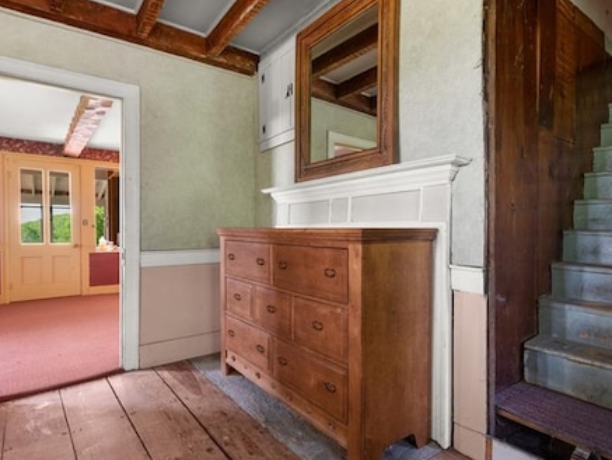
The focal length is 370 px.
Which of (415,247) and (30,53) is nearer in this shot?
(415,247)

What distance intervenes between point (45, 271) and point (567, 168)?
7.04m

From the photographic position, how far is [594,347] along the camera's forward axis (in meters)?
1.65

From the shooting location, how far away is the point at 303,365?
5.96 feet

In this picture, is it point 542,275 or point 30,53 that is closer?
point 542,275

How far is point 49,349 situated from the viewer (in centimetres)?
340

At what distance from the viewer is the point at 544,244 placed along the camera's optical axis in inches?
76.3

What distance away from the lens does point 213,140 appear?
320cm

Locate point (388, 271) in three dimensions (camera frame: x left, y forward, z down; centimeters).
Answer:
(-37, 157, 18)

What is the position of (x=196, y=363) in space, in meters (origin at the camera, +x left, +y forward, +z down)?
(0.84, 2.92, 1.06)

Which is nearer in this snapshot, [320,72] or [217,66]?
[320,72]

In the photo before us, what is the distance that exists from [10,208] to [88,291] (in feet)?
5.44

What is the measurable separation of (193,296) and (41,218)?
4605 mm

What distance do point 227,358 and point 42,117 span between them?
4392 millimetres

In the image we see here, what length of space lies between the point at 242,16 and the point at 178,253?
1783 mm

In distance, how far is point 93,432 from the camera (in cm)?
198

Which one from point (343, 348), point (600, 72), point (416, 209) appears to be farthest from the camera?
point (600, 72)

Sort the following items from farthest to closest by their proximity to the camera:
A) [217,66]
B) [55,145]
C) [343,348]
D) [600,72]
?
[55,145], [217,66], [600,72], [343,348]

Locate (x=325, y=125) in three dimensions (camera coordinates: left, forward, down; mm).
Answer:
(-151, 2579, -724)

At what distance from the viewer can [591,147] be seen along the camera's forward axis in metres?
2.37

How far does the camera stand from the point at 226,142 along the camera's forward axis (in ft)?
10.7

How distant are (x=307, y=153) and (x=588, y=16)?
7.19 feet

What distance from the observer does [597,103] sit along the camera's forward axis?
246cm
